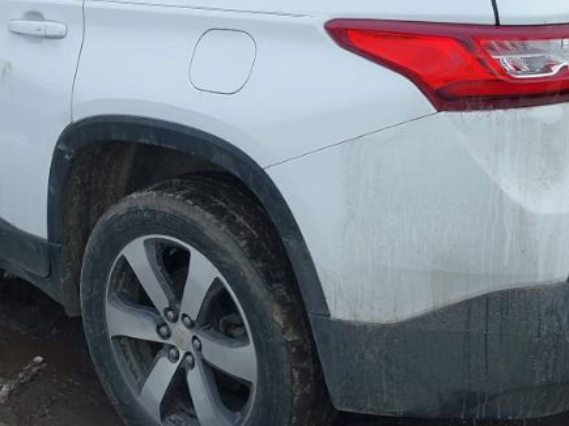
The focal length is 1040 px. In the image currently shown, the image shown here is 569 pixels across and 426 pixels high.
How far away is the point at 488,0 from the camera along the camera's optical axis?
232 centimetres

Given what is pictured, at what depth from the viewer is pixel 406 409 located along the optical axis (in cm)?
268

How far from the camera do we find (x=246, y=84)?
2634 mm

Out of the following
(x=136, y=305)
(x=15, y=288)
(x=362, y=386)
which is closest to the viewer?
(x=362, y=386)

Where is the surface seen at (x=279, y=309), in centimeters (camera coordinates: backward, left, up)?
(-275, 2, -25)

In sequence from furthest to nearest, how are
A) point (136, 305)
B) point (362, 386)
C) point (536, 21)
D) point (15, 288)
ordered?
1. point (15, 288)
2. point (136, 305)
3. point (362, 386)
4. point (536, 21)

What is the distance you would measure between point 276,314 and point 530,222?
2.37 ft

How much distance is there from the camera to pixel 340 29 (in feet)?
8.15

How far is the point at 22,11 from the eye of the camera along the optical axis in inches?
125

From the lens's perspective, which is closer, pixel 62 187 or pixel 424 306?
pixel 424 306

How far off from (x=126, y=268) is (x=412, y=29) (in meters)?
1.23

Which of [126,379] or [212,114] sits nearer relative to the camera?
[212,114]

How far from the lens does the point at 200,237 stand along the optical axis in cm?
283

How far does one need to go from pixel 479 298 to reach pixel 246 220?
0.68m

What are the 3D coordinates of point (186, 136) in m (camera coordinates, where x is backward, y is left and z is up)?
(-2.78, 0.26, 0.20)

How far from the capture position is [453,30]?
2333 mm

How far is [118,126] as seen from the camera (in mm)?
2944

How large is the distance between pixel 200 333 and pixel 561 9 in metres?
1.36

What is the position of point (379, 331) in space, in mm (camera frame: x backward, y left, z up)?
(-2599, -230, -284)

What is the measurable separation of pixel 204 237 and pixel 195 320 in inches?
11.7

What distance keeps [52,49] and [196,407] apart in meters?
1.14

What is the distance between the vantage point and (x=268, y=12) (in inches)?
103

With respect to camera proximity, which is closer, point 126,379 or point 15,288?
point 126,379
